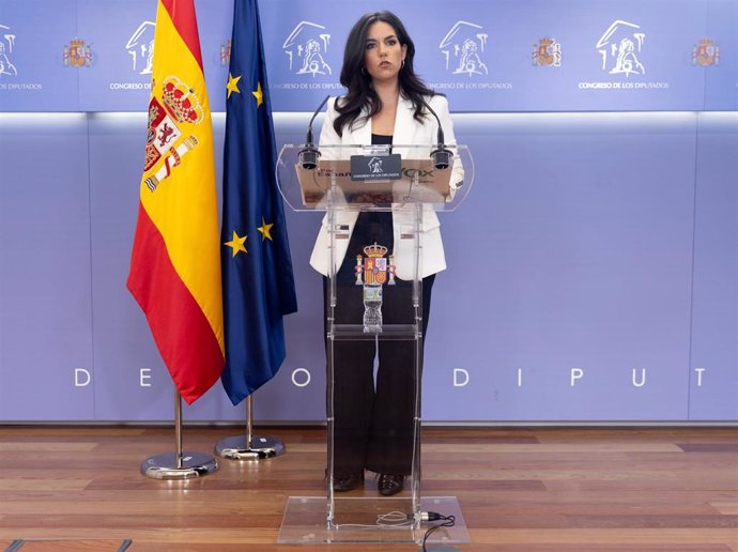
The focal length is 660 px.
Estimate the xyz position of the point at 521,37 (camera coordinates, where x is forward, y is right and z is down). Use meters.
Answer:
(3.22, 0.74, -1.15)

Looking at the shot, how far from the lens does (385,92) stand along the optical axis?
8.38 ft

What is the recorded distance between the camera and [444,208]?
7.10 feet

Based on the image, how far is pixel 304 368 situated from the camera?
338 cm

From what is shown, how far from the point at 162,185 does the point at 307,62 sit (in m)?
1.01

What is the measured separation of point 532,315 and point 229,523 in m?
1.82

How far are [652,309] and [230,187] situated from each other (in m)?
2.16

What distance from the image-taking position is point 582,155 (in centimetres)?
332

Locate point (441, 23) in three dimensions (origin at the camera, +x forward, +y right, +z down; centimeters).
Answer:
(321, 35, -122)

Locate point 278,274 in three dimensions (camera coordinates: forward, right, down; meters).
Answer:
(2.99, -0.41, -0.01)

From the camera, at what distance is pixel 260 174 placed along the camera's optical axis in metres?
2.90

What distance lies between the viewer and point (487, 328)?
337 cm

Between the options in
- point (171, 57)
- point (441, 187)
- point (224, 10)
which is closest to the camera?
point (441, 187)

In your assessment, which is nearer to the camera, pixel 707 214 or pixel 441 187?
pixel 441 187

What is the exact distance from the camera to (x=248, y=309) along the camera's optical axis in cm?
289

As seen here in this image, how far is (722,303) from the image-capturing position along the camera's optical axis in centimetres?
336

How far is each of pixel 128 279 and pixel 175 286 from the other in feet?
0.77

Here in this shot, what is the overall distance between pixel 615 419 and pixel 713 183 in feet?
4.22

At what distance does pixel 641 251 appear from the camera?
334 centimetres

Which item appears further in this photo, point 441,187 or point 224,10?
point 224,10

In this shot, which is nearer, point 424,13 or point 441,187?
point 441,187

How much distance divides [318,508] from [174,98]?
1.69m

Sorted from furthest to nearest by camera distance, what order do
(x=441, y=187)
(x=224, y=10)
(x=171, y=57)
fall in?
(x=224, y=10)
(x=171, y=57)
(x=441, y=187)
